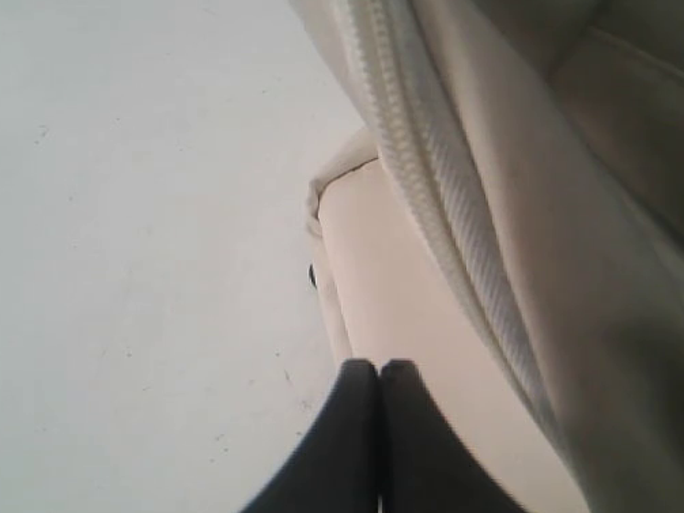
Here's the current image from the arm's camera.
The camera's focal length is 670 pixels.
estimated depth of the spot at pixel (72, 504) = 258 millimeters
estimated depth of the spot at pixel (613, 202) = 113 millimeters
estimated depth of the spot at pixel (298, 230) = 343 millimeters
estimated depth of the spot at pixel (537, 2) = 111 millimeters
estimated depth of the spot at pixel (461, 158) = 101 millimeters
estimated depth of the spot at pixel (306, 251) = 331 millimeters
